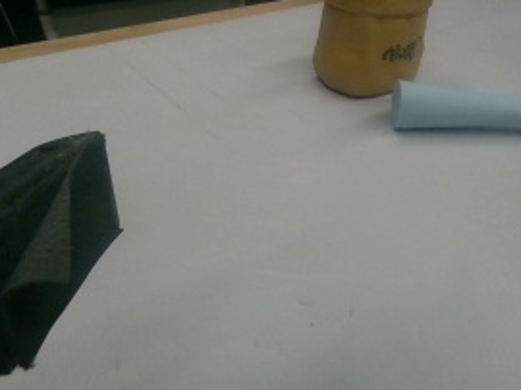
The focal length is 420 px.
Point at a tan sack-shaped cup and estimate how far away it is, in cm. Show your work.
Location: (369, 47)
Edges: (321, 21), (424, 40)
Apparent size = √((424 − 321)² + (40 − 21)²) = 105 px
Physical size ≈ 7.5 cm
Distance from the camera = focal length × physical size ÷ apparent size = 420 × 7.5 ÷ 105 = 30.0 cm
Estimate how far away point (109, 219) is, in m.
0.086
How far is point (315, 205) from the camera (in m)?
0.209
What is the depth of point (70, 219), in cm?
7.3
